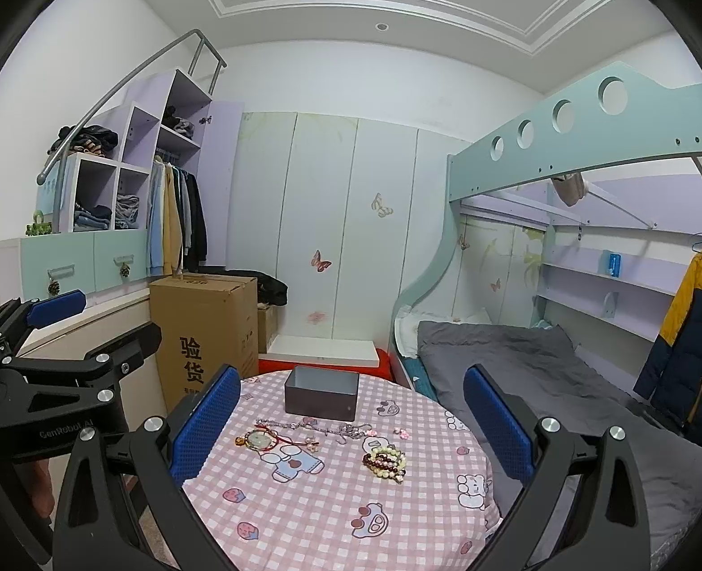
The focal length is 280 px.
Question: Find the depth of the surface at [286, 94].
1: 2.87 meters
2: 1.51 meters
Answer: 2

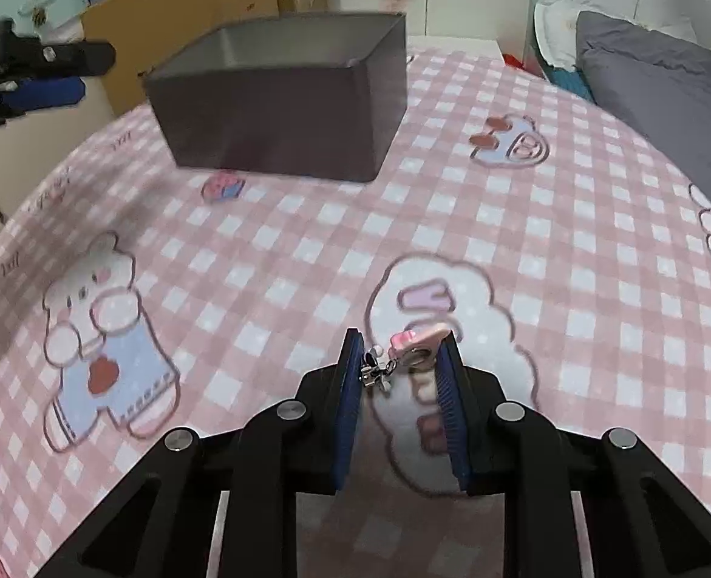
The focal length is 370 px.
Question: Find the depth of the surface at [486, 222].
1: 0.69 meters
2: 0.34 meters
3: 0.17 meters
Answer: 3

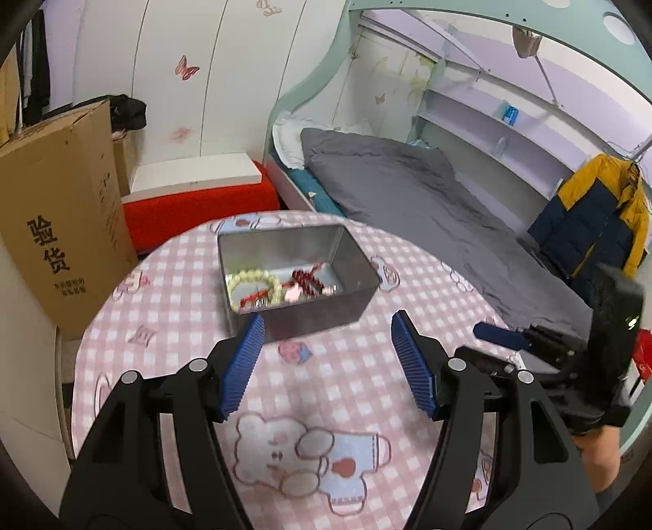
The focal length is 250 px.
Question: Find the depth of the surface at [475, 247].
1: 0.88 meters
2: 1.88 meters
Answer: 1

